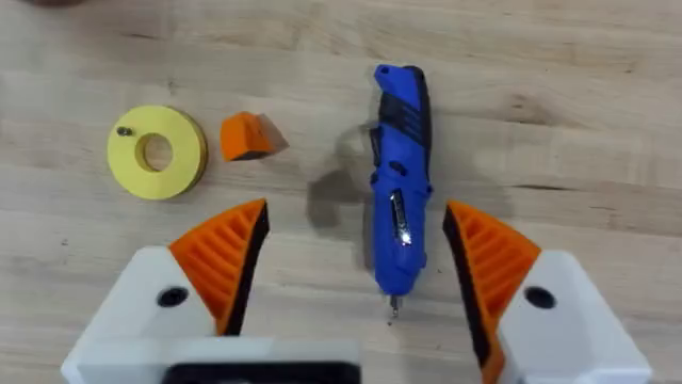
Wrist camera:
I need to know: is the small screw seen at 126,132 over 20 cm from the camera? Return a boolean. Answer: True
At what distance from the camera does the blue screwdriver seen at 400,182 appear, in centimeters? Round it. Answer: 34
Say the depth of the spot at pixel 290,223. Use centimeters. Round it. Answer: 39
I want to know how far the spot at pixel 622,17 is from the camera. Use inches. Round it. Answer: 14
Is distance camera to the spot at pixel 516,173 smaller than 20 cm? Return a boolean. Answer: False
